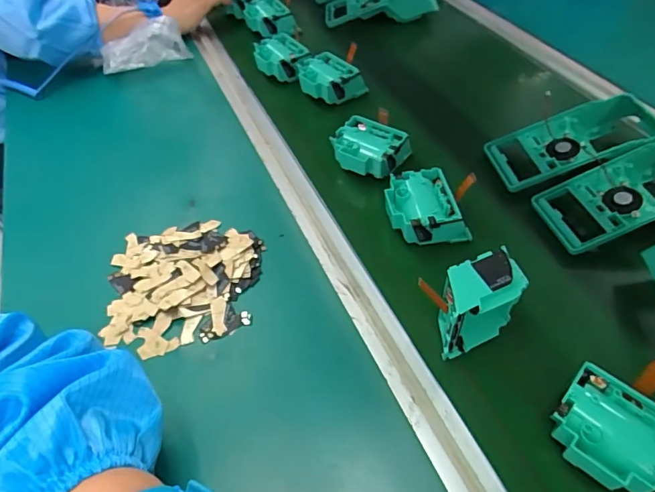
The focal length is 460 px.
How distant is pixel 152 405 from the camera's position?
30.3 cm

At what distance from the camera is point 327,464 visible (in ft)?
1.143

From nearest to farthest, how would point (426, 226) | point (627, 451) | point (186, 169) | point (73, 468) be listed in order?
point (73, 468) → point (627, 451) → point (426, 226) → point (186, 169)

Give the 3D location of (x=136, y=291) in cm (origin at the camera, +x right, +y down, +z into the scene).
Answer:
(-18.2, 4.4, 44.1)

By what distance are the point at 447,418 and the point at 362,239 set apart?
216 millimetres

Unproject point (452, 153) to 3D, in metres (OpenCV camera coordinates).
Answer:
(0.154, -0.115, 0.571)

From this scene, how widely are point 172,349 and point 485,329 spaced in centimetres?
27.4

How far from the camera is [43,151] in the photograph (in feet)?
2.136

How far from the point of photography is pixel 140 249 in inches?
18.90

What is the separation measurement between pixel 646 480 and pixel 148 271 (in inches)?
17.08

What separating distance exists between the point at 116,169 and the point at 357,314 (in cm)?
42.3

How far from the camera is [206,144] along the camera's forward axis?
0.638 metres

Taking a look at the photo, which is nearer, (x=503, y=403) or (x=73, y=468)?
(x=73, y=468)

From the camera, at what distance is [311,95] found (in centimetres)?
63.8

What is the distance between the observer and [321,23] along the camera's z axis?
82.5 cm

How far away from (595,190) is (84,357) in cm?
50.0

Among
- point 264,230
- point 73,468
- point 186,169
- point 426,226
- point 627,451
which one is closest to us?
point 73,468

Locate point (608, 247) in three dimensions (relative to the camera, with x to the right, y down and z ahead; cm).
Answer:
(27.8, 0.1, 45.8)

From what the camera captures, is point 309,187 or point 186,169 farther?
point 186,169

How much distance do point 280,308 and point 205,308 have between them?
6.9cm

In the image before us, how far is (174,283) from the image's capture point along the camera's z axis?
1.429ft

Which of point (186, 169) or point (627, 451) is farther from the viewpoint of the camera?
point (186, 169)

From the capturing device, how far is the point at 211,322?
0.420m
